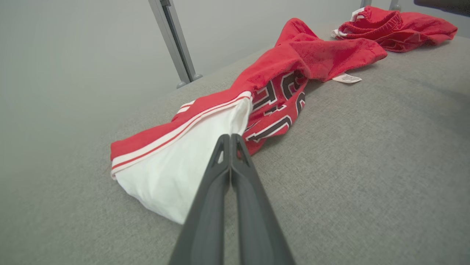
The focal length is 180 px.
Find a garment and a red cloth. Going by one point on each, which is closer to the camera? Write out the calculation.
Garment: at (160, 157), depth ~ 16.2 cm
Red cloth: at (297, 66), depth ~ 19.8 cm
Compare the depths: 16.2 < 19.8
Closer to the camera: garment
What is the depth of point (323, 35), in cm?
40.7
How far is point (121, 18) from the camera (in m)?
0.47
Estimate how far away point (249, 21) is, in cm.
66.7
